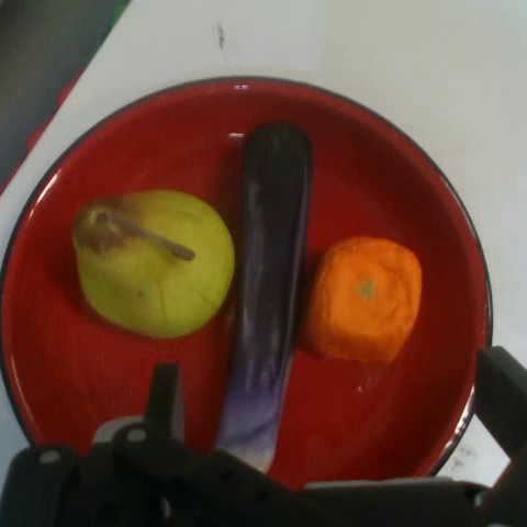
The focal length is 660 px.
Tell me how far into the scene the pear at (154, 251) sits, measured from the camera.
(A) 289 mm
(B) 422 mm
A

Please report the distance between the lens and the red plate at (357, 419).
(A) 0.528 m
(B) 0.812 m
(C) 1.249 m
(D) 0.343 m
D

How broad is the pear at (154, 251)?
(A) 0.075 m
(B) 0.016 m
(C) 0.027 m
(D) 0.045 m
A

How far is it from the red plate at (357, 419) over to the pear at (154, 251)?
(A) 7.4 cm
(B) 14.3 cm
B

